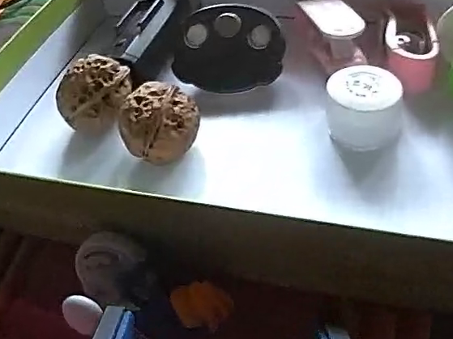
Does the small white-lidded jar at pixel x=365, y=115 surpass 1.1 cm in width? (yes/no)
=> Yes
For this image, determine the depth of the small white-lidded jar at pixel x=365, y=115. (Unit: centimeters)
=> 15.7 cm
